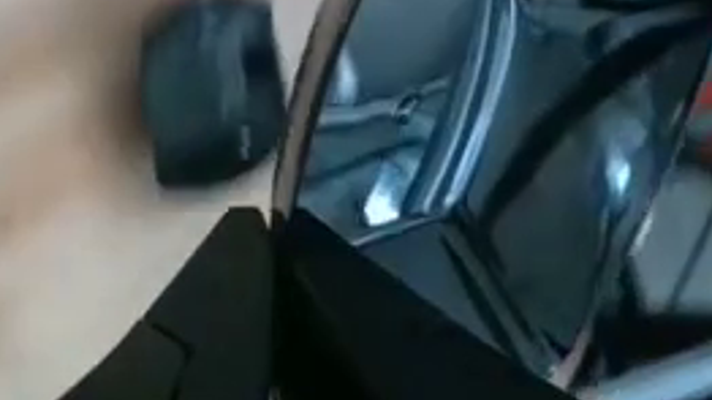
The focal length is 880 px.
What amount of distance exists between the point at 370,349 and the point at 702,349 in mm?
665

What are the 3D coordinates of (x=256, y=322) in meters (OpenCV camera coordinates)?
(-0.009, 0.010, 0.076)

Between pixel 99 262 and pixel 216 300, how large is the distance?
271 millimetres

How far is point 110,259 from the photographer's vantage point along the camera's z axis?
1.117ft

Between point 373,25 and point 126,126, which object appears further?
point 126,126

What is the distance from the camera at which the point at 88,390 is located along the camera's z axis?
63 mm

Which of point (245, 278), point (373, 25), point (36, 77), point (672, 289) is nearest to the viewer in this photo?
point (245, 278)

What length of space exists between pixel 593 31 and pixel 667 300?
2.005 feet

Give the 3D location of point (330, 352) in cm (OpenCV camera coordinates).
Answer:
(-0.3, 1.3, 7.7)

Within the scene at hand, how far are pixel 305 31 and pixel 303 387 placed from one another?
0.382m

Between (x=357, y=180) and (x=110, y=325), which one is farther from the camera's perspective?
(x=110, y=325)

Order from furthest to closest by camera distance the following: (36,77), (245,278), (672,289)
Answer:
(672,289), (36,77), (245,278)

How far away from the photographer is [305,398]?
0.283 ft

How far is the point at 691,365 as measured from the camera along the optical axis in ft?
2.217

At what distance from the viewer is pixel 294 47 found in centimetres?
44.4

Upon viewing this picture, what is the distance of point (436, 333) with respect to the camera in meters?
0.076

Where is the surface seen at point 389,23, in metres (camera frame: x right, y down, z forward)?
(0.005, -0.025, 0.127)

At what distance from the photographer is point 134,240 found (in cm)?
35.2

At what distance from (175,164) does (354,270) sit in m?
0.266

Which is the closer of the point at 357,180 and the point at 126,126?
the point at 357,180

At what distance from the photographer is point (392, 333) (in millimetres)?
75

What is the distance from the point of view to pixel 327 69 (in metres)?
0.124

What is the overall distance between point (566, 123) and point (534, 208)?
0.045 ft
